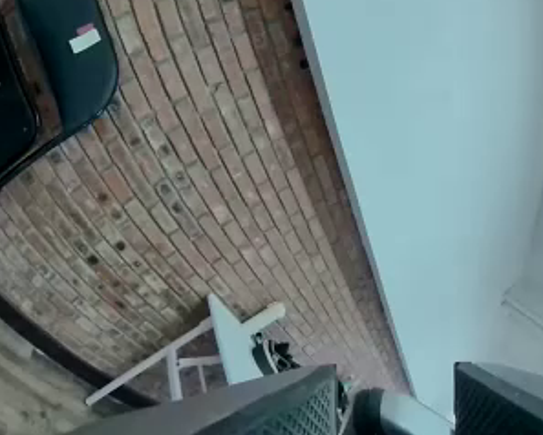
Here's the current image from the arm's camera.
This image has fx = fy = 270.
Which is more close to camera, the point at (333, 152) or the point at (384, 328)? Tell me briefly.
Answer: The nearer one is the point at (333, 152).
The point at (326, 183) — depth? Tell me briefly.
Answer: About 42.3 in from the camera.
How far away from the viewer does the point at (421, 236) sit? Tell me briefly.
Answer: That's 46.4 in.
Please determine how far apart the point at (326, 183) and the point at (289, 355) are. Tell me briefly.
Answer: About 30.0 in, straight-line.
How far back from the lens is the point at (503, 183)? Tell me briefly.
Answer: Depth: 47.6 in.
